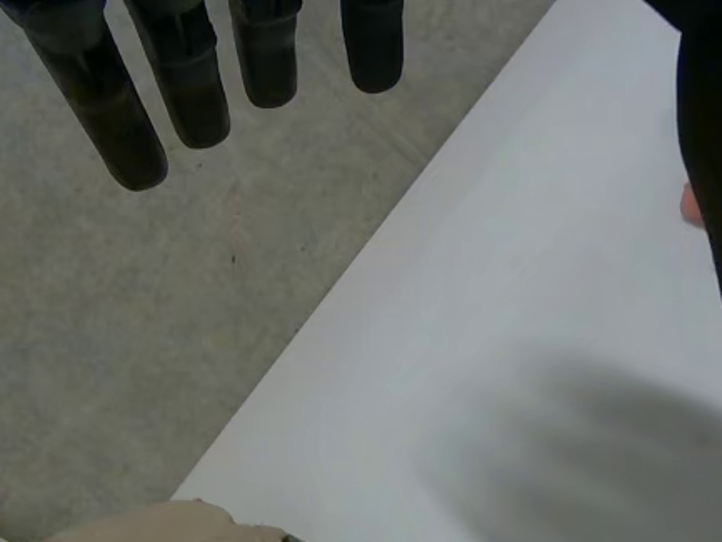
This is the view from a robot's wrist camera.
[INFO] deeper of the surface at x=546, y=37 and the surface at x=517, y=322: the surface at x=546, y=37
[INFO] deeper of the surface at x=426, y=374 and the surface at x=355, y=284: the surface at x=355, y=284
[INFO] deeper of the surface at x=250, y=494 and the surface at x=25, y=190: the surface at x=25, y=190
